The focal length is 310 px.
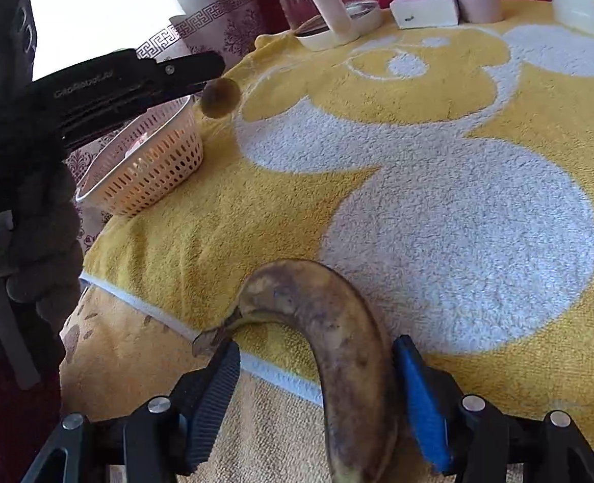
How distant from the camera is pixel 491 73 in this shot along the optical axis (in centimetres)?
21.0

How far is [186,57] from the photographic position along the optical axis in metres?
0.147

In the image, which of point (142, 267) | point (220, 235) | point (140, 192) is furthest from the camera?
point (140, 192)

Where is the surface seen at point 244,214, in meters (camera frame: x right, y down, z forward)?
(-0.039, -0.020, 0.234)

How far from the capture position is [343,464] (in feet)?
0.268

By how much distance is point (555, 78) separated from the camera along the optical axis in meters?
0.172

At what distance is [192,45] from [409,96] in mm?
741

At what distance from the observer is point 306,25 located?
418 millimetres

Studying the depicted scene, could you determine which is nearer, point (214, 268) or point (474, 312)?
point (474, 312)

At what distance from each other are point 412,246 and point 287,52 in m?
0.493

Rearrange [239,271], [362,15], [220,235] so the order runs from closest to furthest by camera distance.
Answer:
[239,271] → [220,235] → [362,15]

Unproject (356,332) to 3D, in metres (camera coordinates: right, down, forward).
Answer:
(0.021, 0.032, 0.107)

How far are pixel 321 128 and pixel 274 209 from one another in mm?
96

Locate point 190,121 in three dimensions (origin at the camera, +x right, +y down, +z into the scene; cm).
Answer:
(-10.8, -12.2, 28.8)

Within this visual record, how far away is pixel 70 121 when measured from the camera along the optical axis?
111 mm

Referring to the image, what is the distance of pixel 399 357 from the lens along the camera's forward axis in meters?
0.102

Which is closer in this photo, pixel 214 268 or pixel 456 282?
pixel 456 282

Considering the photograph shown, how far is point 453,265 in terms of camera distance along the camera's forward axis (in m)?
0.132

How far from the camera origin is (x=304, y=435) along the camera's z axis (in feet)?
0.374

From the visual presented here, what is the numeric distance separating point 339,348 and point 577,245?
4.83 inches

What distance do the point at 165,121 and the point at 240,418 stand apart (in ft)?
1.280

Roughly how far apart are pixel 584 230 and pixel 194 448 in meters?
0.182
